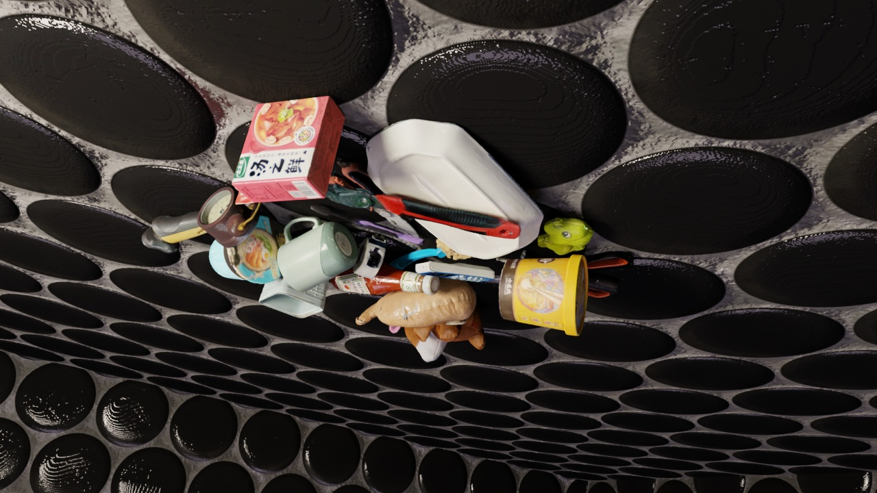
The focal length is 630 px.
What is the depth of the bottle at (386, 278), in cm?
107.2
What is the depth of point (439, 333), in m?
1.19
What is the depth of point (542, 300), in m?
0.88
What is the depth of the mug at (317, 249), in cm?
100.2
